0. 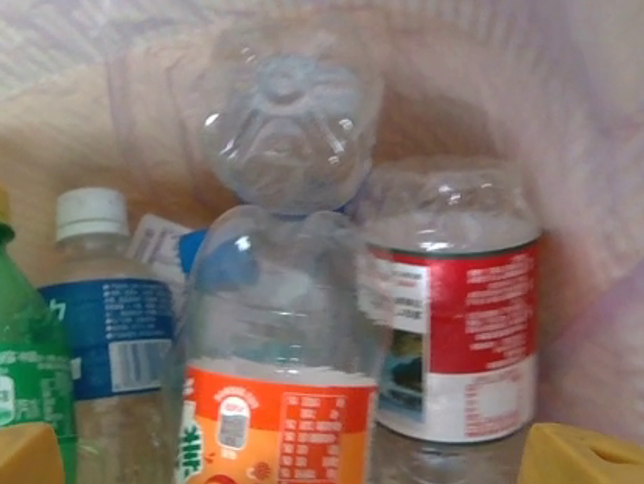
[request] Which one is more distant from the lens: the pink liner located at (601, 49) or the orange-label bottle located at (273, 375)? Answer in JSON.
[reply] {"estimate": "orange-label bottle"}
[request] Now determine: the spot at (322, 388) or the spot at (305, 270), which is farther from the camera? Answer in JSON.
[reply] {"estimate": "spot at (305, 270)"}
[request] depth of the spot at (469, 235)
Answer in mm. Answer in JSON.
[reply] {"estimate_mm": 191}
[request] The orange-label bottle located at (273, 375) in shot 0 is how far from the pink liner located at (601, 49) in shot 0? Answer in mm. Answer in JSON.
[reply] {"estimate_mm": 105}
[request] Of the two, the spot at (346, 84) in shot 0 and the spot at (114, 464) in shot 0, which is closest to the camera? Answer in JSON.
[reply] {"estimate": "spot at (346, 84) in shot 0"}
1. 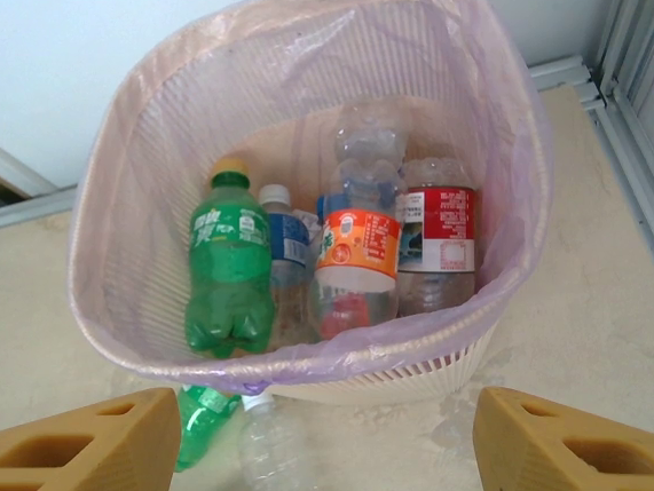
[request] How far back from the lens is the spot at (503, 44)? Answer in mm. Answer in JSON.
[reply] {"estimate_mm": 223}
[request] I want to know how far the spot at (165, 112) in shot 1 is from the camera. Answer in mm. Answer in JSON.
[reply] {"estimate_mm": 330}
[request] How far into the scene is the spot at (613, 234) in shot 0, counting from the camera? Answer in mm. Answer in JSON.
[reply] {"estimate_mm": 152}
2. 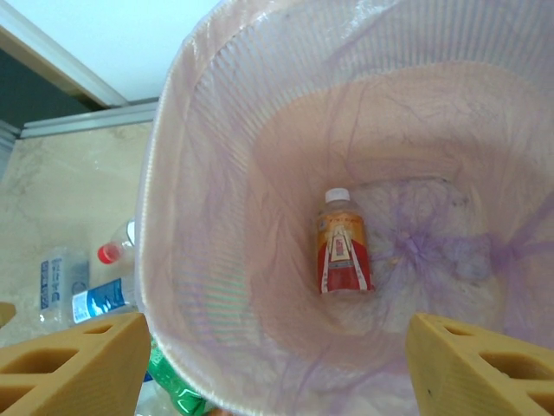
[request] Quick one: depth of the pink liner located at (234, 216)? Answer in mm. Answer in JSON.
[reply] {"estimate_mm": 263}
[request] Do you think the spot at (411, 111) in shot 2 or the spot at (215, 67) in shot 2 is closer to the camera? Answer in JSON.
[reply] {"estimate": "spot at (215, 67) in shot 2"}
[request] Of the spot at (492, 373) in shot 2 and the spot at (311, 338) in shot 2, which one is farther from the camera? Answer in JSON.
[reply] {"estimate": "spot at (311, 338) in shot 2"}
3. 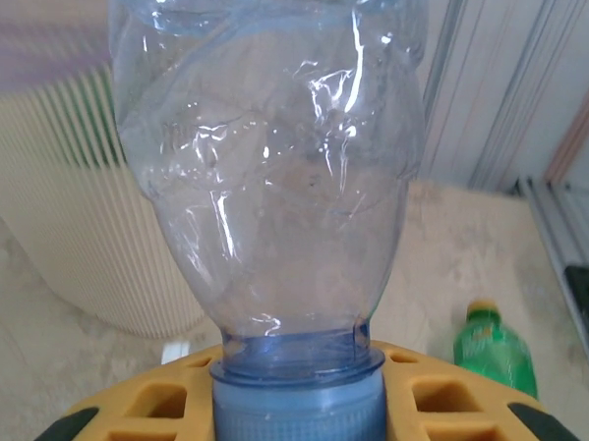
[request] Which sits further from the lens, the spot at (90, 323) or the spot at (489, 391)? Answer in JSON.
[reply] {"estimate": "spot at (90, 323)"}
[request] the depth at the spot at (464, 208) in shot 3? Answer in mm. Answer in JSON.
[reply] {"estimate_mm": 563}
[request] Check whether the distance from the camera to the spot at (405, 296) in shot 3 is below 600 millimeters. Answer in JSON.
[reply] {"estimate": true}
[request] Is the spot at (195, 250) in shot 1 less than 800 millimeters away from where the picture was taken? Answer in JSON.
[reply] {"estimate": true}
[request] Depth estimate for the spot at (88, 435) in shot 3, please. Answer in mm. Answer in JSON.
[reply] {"estimate_mm": 55}
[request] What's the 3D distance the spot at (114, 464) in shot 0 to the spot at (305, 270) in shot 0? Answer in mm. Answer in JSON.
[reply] {"estimate_mm": 107}
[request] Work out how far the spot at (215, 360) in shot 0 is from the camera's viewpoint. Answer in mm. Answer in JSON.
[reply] {"estimate_mm": 163}
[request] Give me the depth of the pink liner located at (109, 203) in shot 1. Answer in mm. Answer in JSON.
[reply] {"estimate_mm": 278}
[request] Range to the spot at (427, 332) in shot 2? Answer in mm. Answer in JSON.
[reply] {"estimate_mm": 82}
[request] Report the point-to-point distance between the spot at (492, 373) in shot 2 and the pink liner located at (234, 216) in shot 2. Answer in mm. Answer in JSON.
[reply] {"estimate_mm": 214}
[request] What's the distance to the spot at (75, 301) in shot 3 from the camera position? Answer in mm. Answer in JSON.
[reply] {"estimate_mm": 370}
